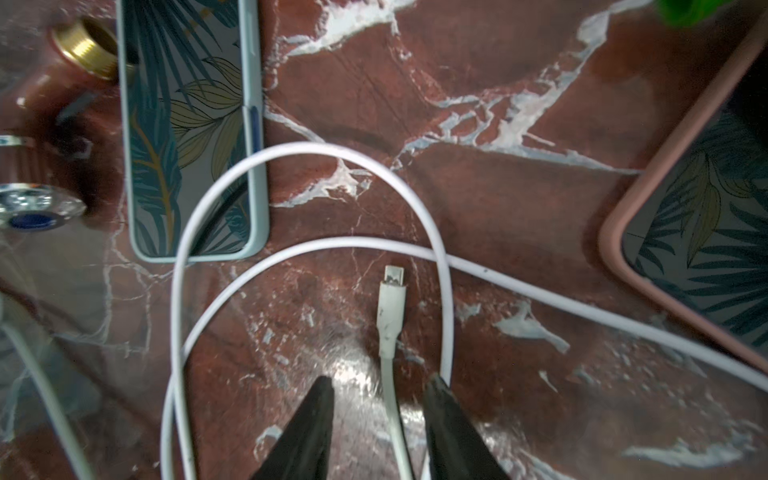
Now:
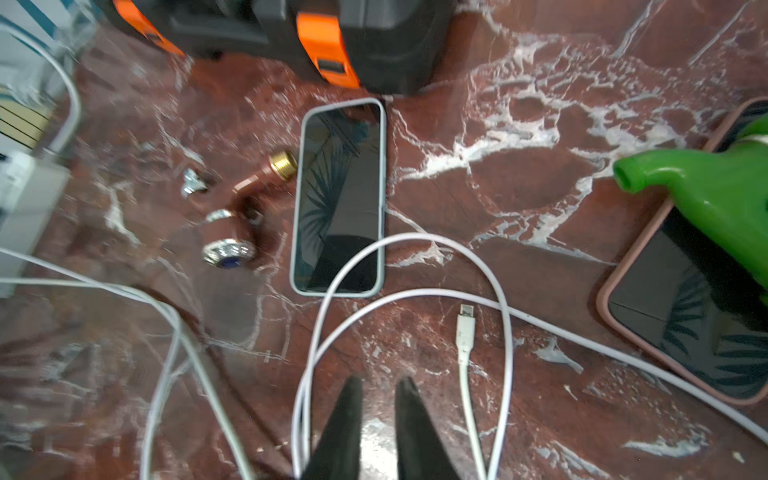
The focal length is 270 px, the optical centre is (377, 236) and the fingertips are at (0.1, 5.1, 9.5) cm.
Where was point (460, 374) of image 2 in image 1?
[381, 369]
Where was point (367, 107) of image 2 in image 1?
out of view
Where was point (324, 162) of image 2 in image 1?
[160, 38]
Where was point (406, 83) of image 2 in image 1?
out of view
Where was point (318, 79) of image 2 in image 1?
out of view
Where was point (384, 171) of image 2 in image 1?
[254, 45]
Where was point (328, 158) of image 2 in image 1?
[163, 28]
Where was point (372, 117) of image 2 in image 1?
out of view
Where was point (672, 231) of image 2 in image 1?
[743, 106]
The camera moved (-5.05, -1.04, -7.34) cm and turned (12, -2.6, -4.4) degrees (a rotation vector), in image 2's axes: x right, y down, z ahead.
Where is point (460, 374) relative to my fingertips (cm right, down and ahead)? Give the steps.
Match in image 1: (381, 369)
Lens distortion: small
With the camera's turn undone = (381, 369) rotated by (-12, 2.6, 4.4) degrees = (381, 449)
Shift in x = 381 − 460 = -79 px
Pixels from centre = 381 − 377 = 4 px
Depth = (focal length × move right − pixels from centre × move ahead) / shift = (270 × (-5.05) − 4 × (-7.34)) / (-79) = (-1363.5 − (-29.36)) / (-79) = -1334.14 / (-79) = 16.9 cm
Right of the camera ≈ 5.2 cm
Down from the camera ≈ 8.0 cm
Offset = (right, down, depth) − fingertips = (5.2, 8.0, 16.9) − (0.1, 5.1, 9.5) = (5.1, 2.9, 7.4) cm
Is that point where the fingertips would close? no
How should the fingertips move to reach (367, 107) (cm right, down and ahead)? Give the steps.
Match in image 1: out of view, so can't triangulate
Depth by eye ≈ 22.5 cm
Right of the camera ≈ -0.8 cm
Down from the camera ≈ -10.0 cm
Offset = (right, down, depth) − fingertips = (-0.8, -10.0, 22.5) − (0.1, 5.1, 9.5) = (-0.9, -15.1, 13.0) cm
Is that point where the fingertips would close? no
